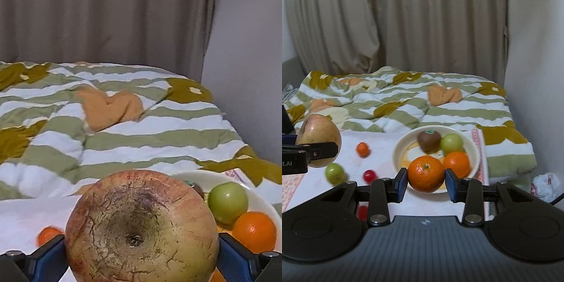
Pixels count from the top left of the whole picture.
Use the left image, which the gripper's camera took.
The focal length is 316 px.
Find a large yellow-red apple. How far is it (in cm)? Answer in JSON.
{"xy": [142, 245], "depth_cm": 12.0}
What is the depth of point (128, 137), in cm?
90.0
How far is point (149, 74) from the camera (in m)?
1.26
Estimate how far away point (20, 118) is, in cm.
87.4
